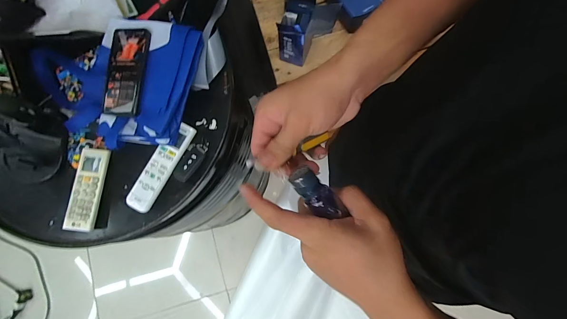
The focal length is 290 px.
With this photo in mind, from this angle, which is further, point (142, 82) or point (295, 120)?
point (142, 82)

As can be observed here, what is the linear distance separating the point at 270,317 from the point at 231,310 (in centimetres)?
17.8

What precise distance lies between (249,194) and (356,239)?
0.100 m

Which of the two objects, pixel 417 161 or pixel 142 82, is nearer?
pixel 417 161

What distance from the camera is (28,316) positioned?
1.327 m

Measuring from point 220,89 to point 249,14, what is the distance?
52.2 cm

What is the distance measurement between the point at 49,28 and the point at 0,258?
1440 millimetres

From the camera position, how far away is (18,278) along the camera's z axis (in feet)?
4.491

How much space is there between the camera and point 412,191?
0.259 m

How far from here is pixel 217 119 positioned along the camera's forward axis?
0.573 m

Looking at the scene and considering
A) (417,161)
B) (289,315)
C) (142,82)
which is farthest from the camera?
(289,315)

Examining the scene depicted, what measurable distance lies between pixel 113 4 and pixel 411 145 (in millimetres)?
598

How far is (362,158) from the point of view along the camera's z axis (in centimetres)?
36.7

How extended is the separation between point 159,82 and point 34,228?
0.364m

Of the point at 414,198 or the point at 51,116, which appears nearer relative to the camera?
the point at 414,198

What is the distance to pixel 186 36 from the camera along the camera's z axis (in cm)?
52.1

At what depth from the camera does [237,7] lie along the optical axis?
93.5 centimetres

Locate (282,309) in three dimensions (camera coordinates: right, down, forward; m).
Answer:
(-0.005, 0.693, 1.335)

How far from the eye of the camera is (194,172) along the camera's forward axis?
1.782ft

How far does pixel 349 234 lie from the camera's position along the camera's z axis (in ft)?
0.795

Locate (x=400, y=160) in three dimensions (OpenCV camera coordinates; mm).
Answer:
(114, 1, 282)

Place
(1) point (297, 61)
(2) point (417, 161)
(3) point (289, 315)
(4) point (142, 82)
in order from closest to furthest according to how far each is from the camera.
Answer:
(2) point (417, 161), (4) point (142, 82), (1) point (297, 61), (3) point (289, 315)

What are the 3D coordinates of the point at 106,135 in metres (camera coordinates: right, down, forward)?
(-0.336, -0.046, 0.550)
